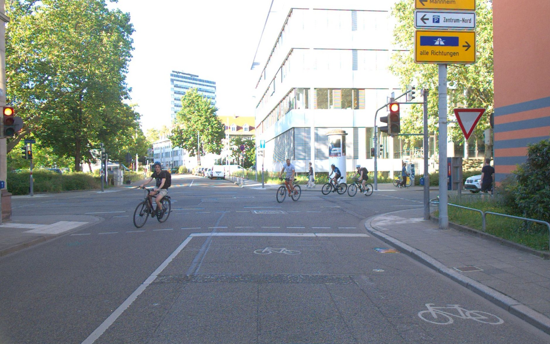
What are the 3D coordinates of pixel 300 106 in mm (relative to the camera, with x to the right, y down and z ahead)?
(2631, -6306, 47934)

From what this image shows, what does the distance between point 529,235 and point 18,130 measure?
13344 mm

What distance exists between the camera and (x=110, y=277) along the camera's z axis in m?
7.06

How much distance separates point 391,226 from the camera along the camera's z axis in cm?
1249

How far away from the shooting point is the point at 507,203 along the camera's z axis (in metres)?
11.6

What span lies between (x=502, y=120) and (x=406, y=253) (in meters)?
10.0

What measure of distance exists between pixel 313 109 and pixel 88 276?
37221 mm

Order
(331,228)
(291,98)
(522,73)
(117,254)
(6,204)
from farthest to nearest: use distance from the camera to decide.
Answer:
(291,98)
(522,73)
(6,204)
(331,228)
(117,254)

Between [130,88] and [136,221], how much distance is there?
3199 cm

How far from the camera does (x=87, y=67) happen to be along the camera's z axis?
112ft

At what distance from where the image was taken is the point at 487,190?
49.8 feet

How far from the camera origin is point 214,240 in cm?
1026

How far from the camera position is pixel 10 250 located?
31.9 ft

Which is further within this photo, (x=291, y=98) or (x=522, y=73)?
(x=291, y=98)

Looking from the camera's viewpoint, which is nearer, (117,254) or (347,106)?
(117,254)

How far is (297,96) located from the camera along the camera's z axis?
51.8 m

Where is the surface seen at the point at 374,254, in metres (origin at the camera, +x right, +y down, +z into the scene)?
(1.89, 1.48, 8.94)

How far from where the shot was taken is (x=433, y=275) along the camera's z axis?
7152mm

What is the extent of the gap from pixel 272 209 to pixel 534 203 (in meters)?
9.72

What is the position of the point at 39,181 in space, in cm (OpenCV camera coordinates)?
(-1740, 63, 3516)

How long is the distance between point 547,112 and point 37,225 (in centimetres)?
1578

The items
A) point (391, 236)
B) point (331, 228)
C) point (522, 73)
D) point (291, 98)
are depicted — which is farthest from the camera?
point (291, 98)

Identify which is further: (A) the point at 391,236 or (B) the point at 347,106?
(B) the point at 347,106
